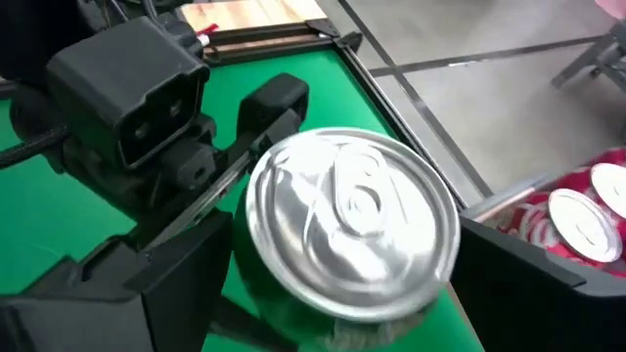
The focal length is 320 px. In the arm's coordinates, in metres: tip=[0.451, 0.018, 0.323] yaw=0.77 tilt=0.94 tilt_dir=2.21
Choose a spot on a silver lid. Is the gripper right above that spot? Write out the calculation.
Silver lid: at (353, 235)
Where the gripper would land: (342, 227)
Gap right in the image ≈ -0.009 m (as if seen from straight overhead; perspective puts the point's pixel right of the landing spot)
Gap up in the image ≈ -0.018 m
Image right, in the arm's axes = (cos(yaw), sin(yaw)) = (cos(0.77), sin(0.77)) = (0.718, 0.696)
Image up, in the arm's axes = (-sin(yaw), cos(yaw)) = (-0.696, 0.718)
Move = gap right · image right + gap up · image up = -0.009 · (0.718, 0.696) + (-0.018) · (-0.696, 0.718) = (0.006, -0.019) m
Target = tip + move = (0.451, 0.018) + (0.006, -0.019) = (0.457, -0.001) m
Distance to move = √(0.006² + (-0.019)²) = 0.01992 m
Lined up (within 0.02 m)? 0.01992 < 0.02, so yes
